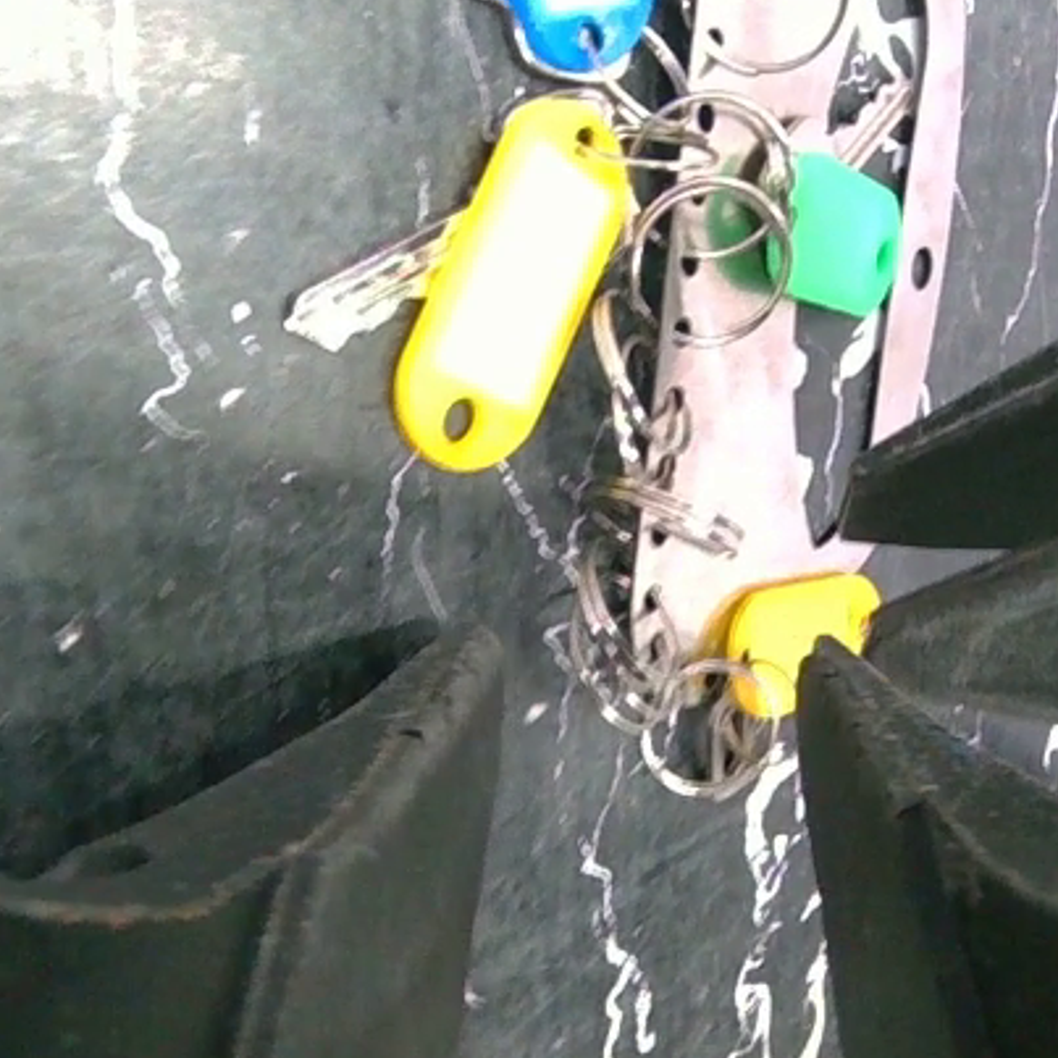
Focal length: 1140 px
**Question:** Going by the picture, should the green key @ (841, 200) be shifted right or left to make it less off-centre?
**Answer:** left

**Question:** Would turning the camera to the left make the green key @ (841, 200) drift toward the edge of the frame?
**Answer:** yes

